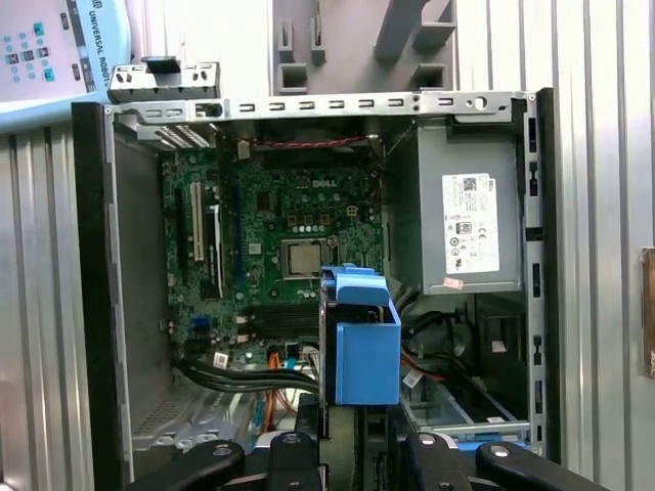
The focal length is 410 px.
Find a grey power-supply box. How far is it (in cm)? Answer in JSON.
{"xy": [466, 219], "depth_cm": 31.8}
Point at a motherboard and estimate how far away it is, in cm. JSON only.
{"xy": [292, 240], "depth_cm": 45.1}
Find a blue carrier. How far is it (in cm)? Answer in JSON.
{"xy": [363, 353], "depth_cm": 12.2}
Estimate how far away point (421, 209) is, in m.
0.318
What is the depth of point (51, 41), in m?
0.430
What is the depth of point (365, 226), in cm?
45.7
